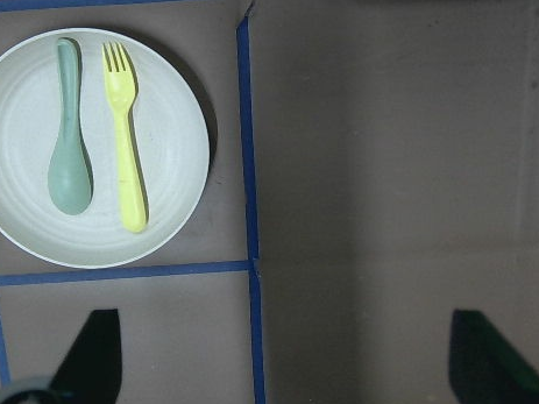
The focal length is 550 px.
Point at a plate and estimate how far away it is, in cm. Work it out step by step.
Pixel: (12, 118)
Endpoints: (86, 28), (86, 267)
Size in the image = 267 - 28 = 239 px
Physical size ≈ 20.6 cm
Depth = focal length × physical size / size in the image = 550 × 20.6 / 239 = 47.4 cm
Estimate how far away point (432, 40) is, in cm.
44.9
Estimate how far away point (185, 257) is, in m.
0.49
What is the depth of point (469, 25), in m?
0.45
